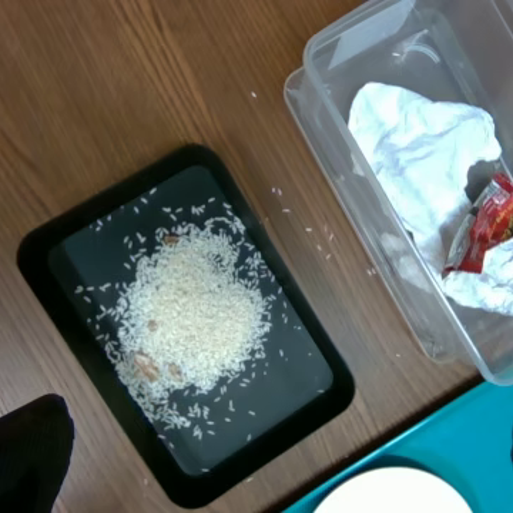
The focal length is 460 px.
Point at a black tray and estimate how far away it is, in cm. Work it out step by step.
Position in the image: (73, 251)
Opposite edges: (105, 191), (274, 455)
Size in pixels = √((274 - 105)² + (455 - 191)²) = 313 px
True size ≈ 28.8 cm
Depth = focal length × true size / size in pixels = 460 × 28.8 / 313 = 42.3 cm
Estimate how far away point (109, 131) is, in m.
0.42
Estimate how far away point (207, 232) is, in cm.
42.8
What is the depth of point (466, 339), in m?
0.36
